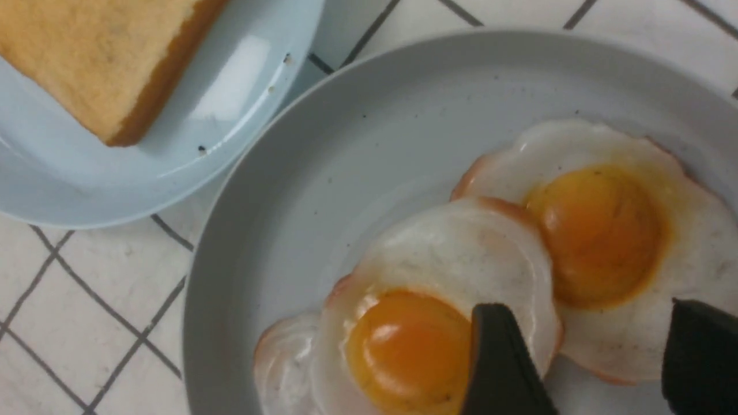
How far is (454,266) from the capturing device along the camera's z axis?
14.7 cm

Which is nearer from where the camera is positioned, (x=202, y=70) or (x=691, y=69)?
(x=691, y=69)

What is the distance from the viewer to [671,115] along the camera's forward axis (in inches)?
5.65

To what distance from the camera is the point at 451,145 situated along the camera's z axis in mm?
163

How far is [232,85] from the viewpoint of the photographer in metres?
0.182

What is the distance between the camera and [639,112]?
0.483 feet

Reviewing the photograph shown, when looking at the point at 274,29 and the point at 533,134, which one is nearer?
the point at 533,134

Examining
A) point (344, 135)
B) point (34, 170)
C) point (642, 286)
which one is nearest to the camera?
point (642, 286)

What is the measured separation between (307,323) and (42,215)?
0.100 meters

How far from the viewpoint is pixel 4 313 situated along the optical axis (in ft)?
0.685

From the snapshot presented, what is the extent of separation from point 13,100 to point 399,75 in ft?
0.512

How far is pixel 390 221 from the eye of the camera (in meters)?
0.169

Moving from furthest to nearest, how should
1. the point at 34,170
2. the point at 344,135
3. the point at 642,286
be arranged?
the point at 34,170, the point at 344,135, the point at 642,286

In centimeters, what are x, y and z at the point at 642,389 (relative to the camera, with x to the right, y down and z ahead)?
(7.5, 5.0, 15.1)

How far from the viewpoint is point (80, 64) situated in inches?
6.91

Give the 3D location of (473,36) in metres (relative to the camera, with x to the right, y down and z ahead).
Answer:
(0.026, -0.050, 0.144)

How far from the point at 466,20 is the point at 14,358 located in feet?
0.701

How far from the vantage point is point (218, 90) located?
0.602 feet

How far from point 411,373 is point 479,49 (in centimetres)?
9.4

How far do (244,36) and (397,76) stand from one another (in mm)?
61

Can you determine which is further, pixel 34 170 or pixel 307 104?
pixel 34 170

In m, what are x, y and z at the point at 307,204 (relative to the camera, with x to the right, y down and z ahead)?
(-0.024, -0.004, 0.175)
